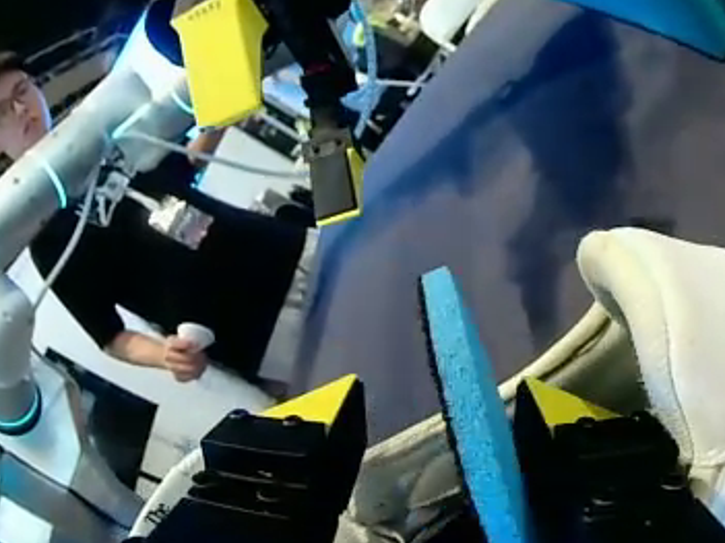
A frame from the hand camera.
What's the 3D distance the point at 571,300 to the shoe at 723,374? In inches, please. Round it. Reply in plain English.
The distance of the point at 571,300 from the shoe at 723,374 is about 7 inches.
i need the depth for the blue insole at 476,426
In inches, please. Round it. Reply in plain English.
Measured from the camera, the blue insole at 476,426 is 3 inches away.
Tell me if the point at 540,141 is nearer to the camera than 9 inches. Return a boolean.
False
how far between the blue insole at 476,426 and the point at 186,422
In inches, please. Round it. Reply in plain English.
The real-world distance between the blue insole at 476,426 and the point at 186,422 is approximately 119 inches.
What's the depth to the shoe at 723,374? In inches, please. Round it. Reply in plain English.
The distance between the camera and the shoe at 723,374 comes out to 2 inches.
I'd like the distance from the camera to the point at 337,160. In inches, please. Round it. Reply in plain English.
The depth at the point at 337,160 is 9 inches.
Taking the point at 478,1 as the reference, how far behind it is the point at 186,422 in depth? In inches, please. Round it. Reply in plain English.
The range offset of the point at 186,422 beyond the point at 478,1 is 55 inches.
